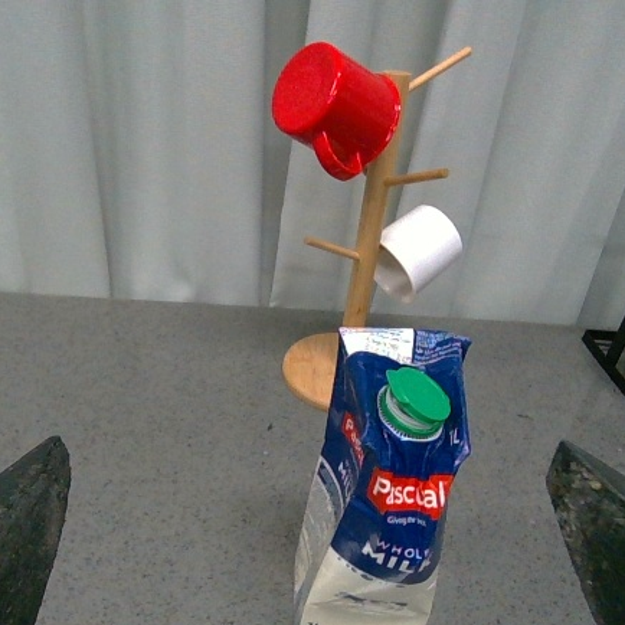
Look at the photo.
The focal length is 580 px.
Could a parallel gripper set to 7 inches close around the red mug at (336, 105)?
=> Yes.
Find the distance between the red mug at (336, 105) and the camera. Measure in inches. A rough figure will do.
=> 15 inches.
